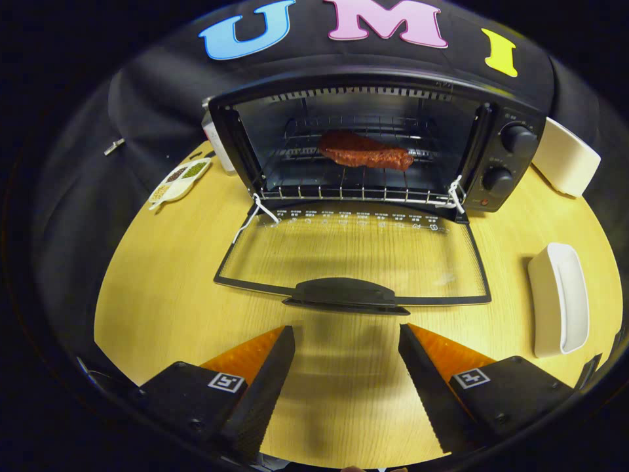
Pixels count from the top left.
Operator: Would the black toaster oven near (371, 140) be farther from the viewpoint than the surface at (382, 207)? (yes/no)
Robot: no
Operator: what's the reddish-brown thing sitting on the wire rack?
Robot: it looks like a piece of meat, maybe a toy one.
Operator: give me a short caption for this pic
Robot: gripper facing an open countertop appliance
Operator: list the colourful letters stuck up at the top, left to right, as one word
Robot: umi
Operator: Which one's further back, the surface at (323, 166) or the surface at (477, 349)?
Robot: the surface at (323, 166)
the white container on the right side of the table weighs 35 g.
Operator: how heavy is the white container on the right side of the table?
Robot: it weighs 35 g.
